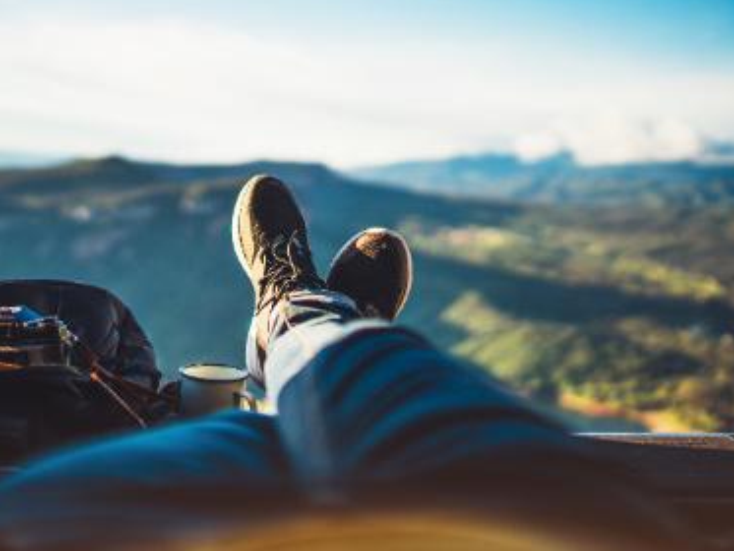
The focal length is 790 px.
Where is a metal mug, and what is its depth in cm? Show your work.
Location: (213, 390)
Edge pixels: (180, 390), (244, 390)
Apparent size = 244 - 180 = 64 px
Physical size ≈ 8.3 cm
Distance from the camera = focal length * physical size / apparent size = 790 * 8.3 / 64 = 102.5 cm
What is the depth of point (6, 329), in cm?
95.5
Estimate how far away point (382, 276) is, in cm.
142.8
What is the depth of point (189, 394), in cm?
101.6
